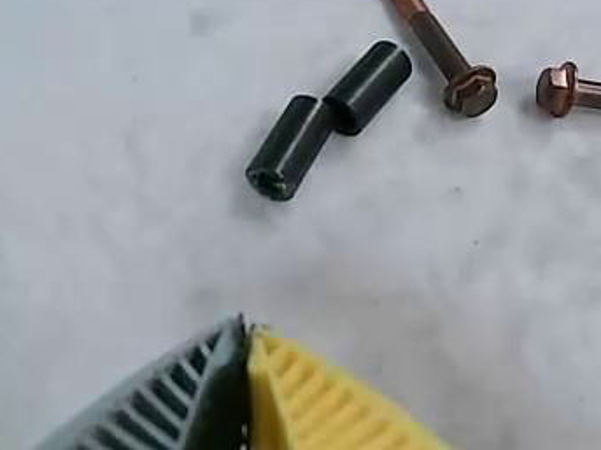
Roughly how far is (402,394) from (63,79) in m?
0.162

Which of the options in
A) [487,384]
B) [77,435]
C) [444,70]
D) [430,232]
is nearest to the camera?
[77,435]

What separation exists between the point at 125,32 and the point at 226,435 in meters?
0.220

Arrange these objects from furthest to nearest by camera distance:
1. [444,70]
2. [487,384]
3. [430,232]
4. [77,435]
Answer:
1. [444,70]
2. [430,232]
3. [487,384]
4. [77,435]

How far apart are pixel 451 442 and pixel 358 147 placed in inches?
4.00

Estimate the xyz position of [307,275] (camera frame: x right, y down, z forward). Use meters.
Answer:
(0.002, 0.016, 0.250)

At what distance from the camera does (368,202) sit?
263mm

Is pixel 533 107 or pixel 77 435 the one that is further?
pixel 533 107

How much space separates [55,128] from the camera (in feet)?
0.898

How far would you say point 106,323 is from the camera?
24.1 cm

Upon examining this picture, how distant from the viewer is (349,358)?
0.781 ft

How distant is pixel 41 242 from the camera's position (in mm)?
253

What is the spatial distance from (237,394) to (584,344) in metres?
0.161

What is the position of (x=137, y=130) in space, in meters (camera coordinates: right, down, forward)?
(-0.057, -0.033, 0.274)

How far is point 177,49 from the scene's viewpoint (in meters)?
0.292

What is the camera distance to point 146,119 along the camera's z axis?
0.908 feet

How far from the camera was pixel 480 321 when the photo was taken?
9.64 inches

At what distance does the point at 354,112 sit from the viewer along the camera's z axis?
0.263 meters

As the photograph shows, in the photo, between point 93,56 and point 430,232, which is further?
point 93,56

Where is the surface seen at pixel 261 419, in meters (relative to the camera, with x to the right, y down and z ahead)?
(-0.005, 0.027, 0.111)

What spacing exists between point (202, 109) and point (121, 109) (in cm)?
2.8

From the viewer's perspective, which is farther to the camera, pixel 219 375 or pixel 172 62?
pixel 172 62
